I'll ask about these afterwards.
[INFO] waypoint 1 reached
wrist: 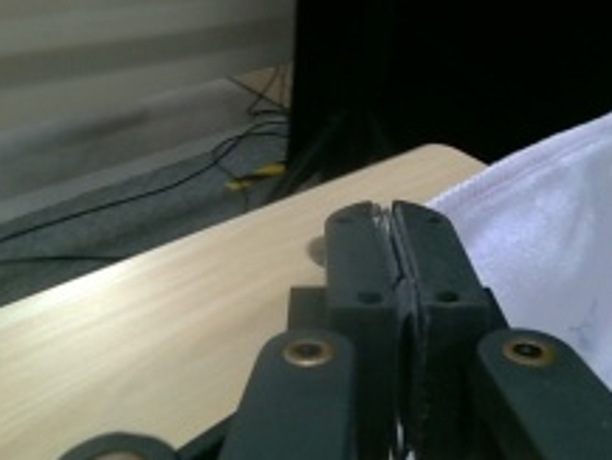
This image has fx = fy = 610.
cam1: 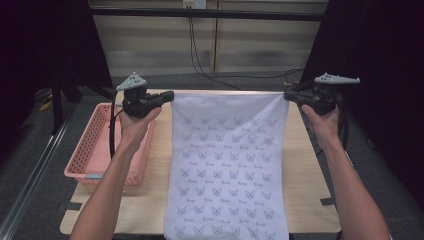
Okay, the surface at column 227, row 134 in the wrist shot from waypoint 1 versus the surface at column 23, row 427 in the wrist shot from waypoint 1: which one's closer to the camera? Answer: the surface at column 23, row 427 in the wrist shot from waypoint 1
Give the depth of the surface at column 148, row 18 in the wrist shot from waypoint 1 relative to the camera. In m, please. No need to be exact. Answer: 1.6 m
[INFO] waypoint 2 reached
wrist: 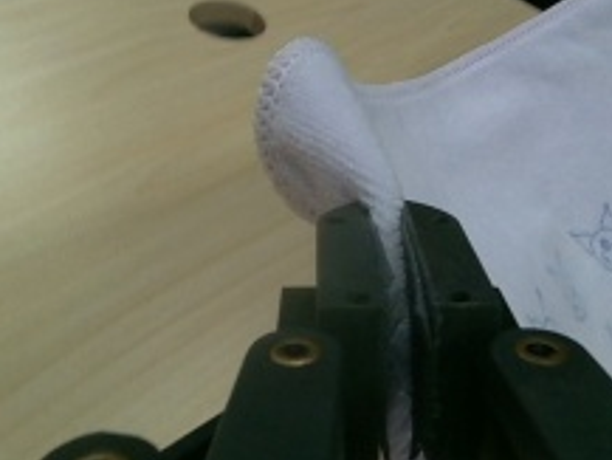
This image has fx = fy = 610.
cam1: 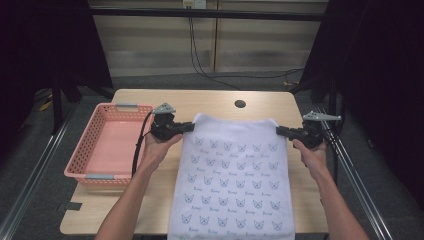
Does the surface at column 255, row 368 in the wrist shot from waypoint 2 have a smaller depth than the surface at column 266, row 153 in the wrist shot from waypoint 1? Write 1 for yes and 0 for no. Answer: 1
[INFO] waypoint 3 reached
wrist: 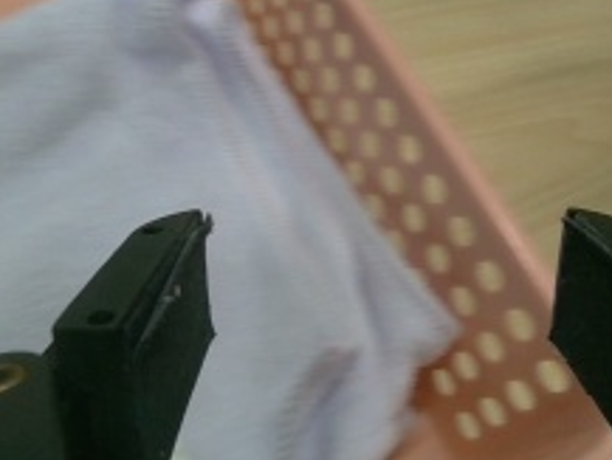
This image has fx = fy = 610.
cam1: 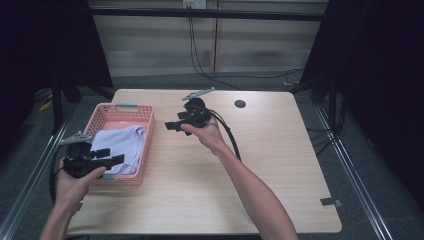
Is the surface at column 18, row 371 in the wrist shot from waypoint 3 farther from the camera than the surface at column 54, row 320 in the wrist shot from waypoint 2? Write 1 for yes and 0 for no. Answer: 0
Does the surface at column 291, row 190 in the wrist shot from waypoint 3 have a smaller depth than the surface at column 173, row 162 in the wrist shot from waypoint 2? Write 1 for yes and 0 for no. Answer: 1
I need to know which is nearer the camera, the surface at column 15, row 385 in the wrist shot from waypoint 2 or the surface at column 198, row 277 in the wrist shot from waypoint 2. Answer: the surface at column 15, row 385 in the wrist shot from waypoint 2
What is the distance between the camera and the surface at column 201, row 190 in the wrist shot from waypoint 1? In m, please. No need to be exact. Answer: 1.7 m
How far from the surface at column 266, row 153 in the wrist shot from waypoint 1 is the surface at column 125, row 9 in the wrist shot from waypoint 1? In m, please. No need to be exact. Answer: 0.6 m
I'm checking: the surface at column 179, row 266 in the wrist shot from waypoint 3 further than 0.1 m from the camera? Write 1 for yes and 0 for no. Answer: 0
